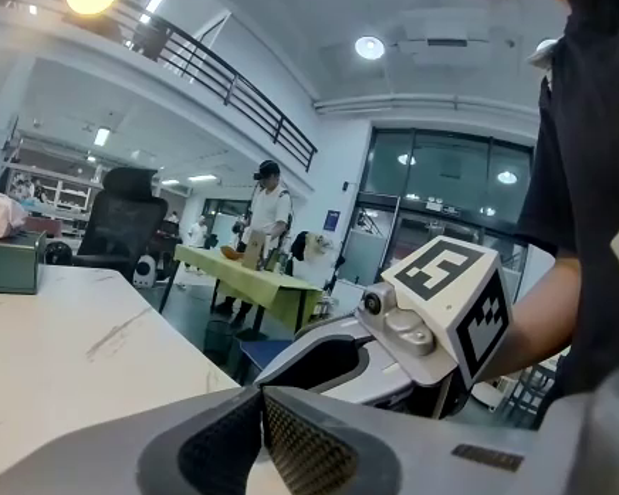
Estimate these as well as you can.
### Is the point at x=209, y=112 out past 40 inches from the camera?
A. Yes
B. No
A

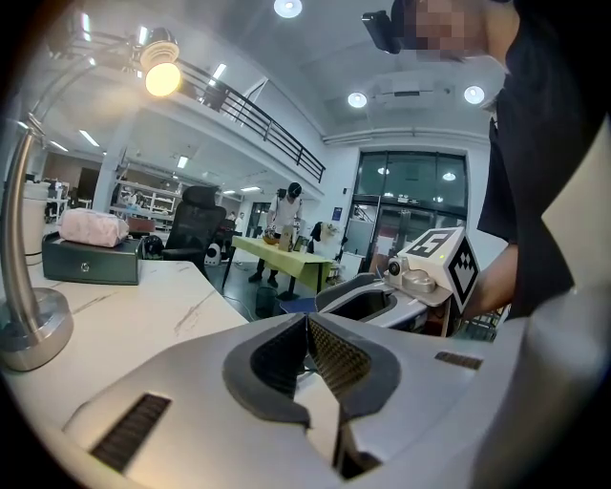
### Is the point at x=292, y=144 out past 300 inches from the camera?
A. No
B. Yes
A

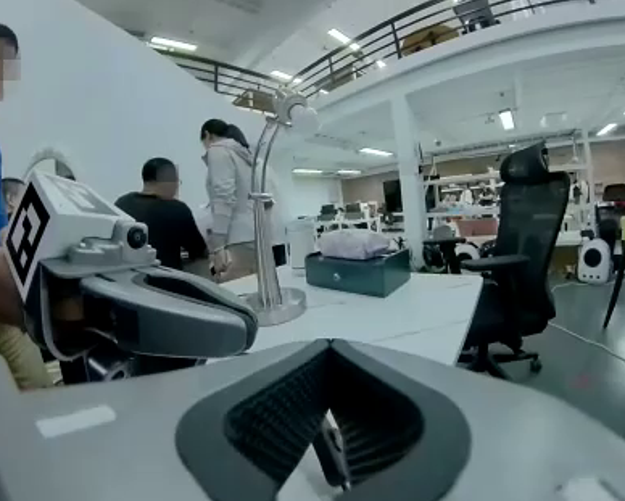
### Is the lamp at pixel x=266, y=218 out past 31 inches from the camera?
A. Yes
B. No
B

